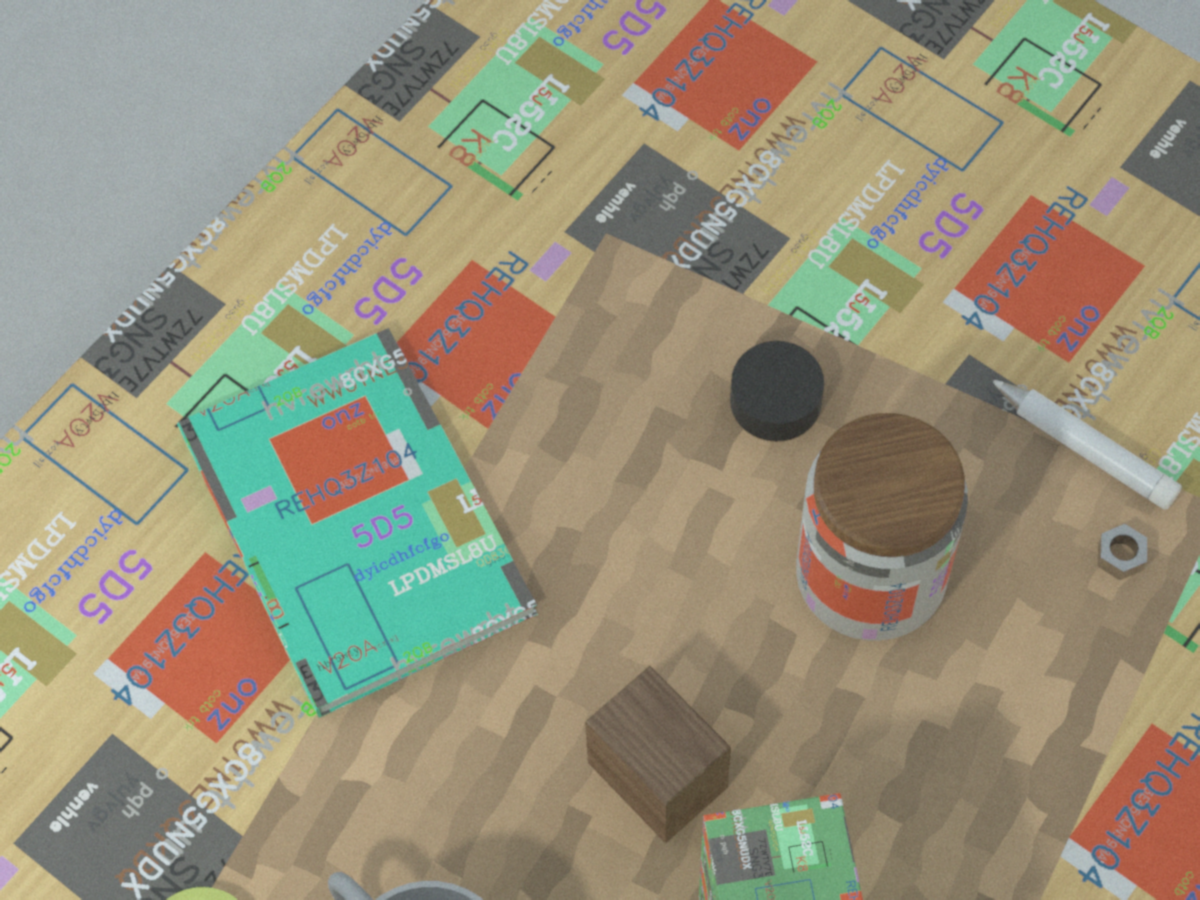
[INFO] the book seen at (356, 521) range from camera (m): 1.47
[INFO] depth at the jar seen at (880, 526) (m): 1.34
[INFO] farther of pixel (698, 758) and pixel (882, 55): pixel (882, 55)
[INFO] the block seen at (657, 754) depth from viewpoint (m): 1.35
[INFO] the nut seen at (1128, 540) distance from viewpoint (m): 1.47
